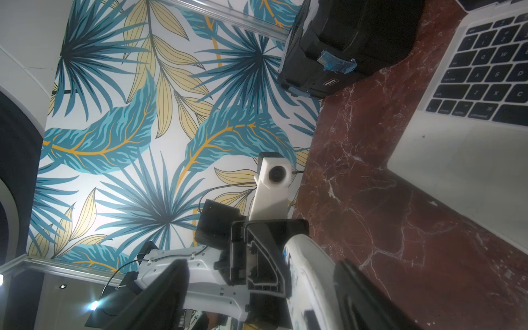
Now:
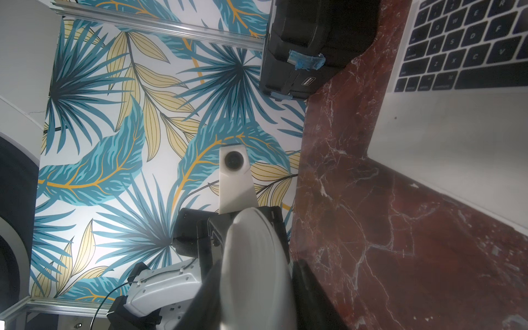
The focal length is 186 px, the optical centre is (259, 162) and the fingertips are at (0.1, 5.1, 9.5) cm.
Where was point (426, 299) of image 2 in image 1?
[430, 306]
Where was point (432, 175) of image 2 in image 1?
[455, 197]
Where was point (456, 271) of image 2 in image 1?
[465, 286]
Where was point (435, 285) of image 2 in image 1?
[441, 296]
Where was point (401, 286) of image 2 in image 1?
[406, 292]
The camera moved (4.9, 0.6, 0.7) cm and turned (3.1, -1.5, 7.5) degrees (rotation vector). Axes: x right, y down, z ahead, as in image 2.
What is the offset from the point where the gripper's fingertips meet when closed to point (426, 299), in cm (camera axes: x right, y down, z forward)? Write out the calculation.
Same point in image 1: (430, 306)
Lens distortion: small
Without the rotation = (430, 306) rotated by (-3.1, 1.5, -7.5) degrees = (466, 301)
Shift in x = 466 − 426 = 40 px
Pixels from centre = 466 − 259 = 207 px
Depth = (focal length × move right − pixels from centre × move ahead) / shift = (186 × 4.9 − 207 × 0.7) / 40 = (911.4 − 144.9) / 40 = 766.5 / 40 = 19.2 cm
Right of the camera ≈ 17.3 cm
Down from the camera ≈ 13.3 cm
From the fingertips = (right, down, depth) − fingertips = (17.3, 13.3, 19.2) − (0.1, 5.1, 9.5) = (17.2, 8.2, 9.7) cm
Would closing now pinch that exact spot? no
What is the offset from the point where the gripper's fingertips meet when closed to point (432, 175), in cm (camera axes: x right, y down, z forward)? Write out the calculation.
Same point in image 1: (455, 197)
Lens distortion: small
Without the rotation = (455, 197) rotated by (-3.1, 1.5, -7.5) degrees = (471, 181)
Shift in x = 471 − 432 = 39 px
Pixels from centre = 471 − 259 = 212 px
Depth = (focal length × move right − pixels from centre × move ahead) / shift = (186 × 4.9 − 212 × 0.7) / 39 = (911.4 − 148.4) / 39 = 763 / 39 = 19.6 cm
Right of the camera ≈ 18.4 cm
Down from the camera ≈ 1.2 cm
From the fingertips = (right, down, depth) − fingertips = (18.4, 1.2, 19.6) − (0.1, 5.1, 9.5) = (18.3, -3.9, 10.1) cm
Would closing now pinch that exact spot? no
